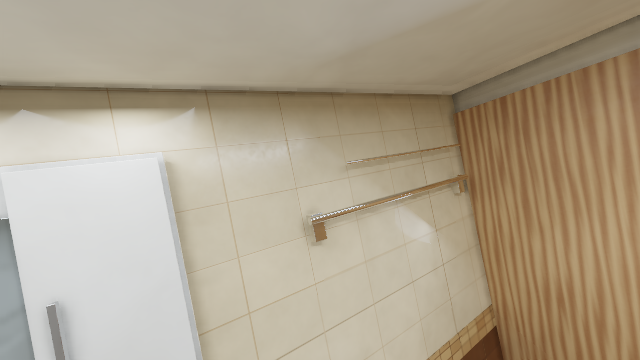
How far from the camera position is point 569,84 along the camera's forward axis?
124.9 centimetres

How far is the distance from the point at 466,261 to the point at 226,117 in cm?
174.2

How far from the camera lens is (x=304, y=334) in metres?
1.054

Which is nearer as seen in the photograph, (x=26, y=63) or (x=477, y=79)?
(x=26, y=63)

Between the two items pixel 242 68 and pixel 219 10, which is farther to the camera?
pixel 242 68

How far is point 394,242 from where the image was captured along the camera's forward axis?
137.1 centimetres

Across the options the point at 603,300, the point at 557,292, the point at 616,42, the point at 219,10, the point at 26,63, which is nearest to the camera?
the point at 219,10

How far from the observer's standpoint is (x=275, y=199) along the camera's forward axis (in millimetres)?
1055

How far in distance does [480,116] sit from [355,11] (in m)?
1.343

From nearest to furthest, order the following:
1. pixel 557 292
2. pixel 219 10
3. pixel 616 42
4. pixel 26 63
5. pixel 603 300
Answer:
1. pixel 219 10
2. pixel 26 63
3. pixel 616 42
4. pixel 603 300
5. pixel 557 292

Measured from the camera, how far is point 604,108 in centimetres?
116.4

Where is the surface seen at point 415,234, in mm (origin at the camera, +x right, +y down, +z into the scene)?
(568, 324, 1461)

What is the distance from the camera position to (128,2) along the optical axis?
1.680 feet

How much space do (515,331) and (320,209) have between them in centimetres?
165.8

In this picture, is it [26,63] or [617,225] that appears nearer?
[26,63]

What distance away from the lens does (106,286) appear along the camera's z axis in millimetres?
673

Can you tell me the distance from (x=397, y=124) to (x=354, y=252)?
0.802 metres

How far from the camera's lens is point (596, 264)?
1.273 metres

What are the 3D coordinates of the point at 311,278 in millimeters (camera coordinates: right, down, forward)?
(-38, 440, 1098)

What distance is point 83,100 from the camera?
2.551 ft

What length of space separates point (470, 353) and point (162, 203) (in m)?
1.987

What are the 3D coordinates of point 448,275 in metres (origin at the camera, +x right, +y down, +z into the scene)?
(0.821, 0.610, 1.571)

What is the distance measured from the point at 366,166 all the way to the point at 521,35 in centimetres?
86.3
